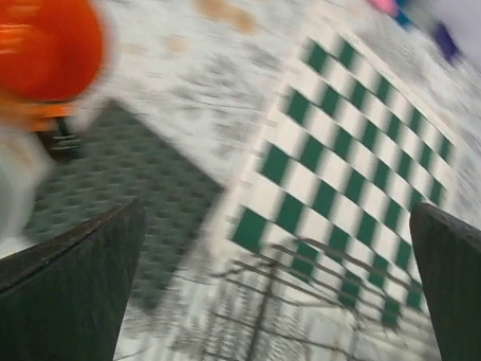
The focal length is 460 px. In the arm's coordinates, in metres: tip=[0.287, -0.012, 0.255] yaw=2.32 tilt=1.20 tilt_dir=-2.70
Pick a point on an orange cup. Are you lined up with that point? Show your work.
Orange cup: pixel (28, 25)
Going straight down, the gripper lands at: (75, 235)
Offset right in the image ~ -0.050 m
Offset up in the image ~ 0.150 m
Image right, in the arm's axes = (cos(yaw), sin(yaw)) = (cos(2.32), sin(2.32)) = (-0.681, 0.732)
Image up, in the arm's axes = (-sin(yaw), cos(yaw)) = (-0.732, -0.681)
Move = offset right * image right + offset up * image up = -0.050 * (-0.681, 0.732) + 0.150 * (-0.732, -0.681) = (-0.076, -0.139) m
Goal = tip + move = (0.287, -0.012) + (-0.076, -0.139) = (0.211, -0.151) m
Distance to move = sqrt((-0.076)**2 + (-0.139)**2) = 0.158 m
Lined up (within 0.02 m)? 0.158 >= 0.02, so no
